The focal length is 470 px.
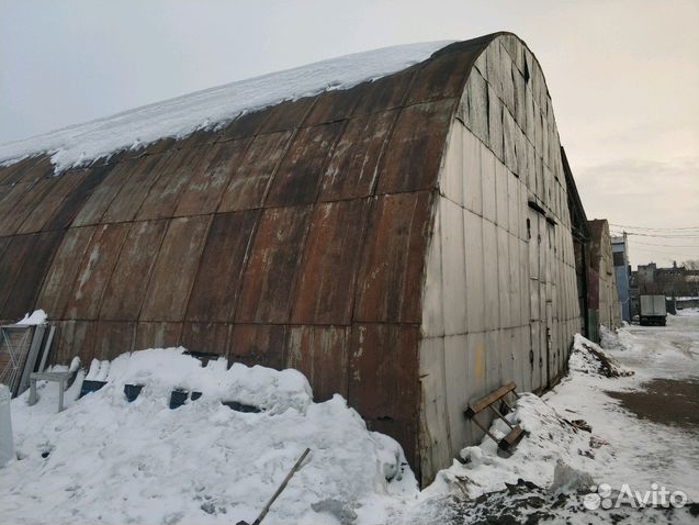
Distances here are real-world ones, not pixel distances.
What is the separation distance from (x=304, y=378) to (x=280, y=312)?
1.21 meters

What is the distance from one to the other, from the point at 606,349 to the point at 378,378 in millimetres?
24215

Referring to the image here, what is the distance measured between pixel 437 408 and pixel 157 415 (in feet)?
14.3

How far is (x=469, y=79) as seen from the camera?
917cm

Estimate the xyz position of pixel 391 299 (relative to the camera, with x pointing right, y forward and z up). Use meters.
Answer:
(0.62, 7.01, -0.54)

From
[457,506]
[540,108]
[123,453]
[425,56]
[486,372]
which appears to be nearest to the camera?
[457,506]

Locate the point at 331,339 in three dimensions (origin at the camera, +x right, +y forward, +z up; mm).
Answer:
(-267, 7211, -1178)

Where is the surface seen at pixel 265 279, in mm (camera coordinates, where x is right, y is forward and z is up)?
(-1469, 8233, -296)

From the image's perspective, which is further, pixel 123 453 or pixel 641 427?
pixel 641 427

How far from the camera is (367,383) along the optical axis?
679cm

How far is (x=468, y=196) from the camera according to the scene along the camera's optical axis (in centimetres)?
875

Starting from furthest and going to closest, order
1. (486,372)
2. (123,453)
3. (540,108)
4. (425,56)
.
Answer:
1. (540,108)
2. (425,56)
3. (486,372)
4. (123,453)

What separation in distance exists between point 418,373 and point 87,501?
179 inches

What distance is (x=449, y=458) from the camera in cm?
701

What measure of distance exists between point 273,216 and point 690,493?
7650mm

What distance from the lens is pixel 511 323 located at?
1074 cm

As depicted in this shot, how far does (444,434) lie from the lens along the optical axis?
7.01 metres

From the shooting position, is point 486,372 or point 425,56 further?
point 425,56

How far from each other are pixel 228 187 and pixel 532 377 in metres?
8.88

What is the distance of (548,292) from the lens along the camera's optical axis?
1487 cm

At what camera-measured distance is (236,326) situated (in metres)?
8.07

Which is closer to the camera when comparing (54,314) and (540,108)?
(54,314)

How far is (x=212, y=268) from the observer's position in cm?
893
